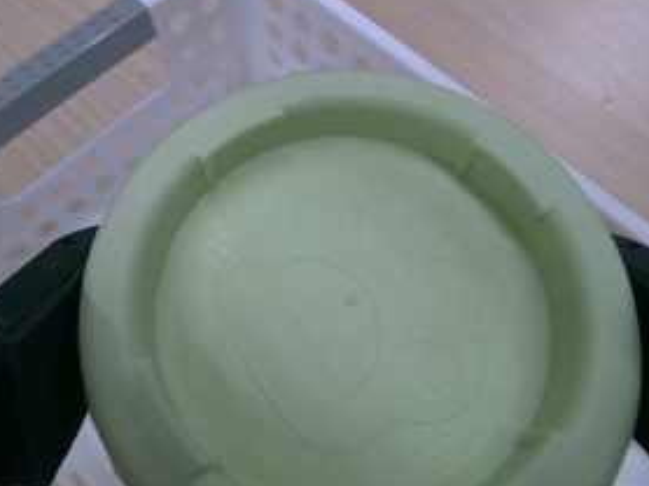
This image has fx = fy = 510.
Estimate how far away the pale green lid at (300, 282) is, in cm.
7.3
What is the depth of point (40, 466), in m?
0.066
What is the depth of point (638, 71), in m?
0.249
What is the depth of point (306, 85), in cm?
8.5
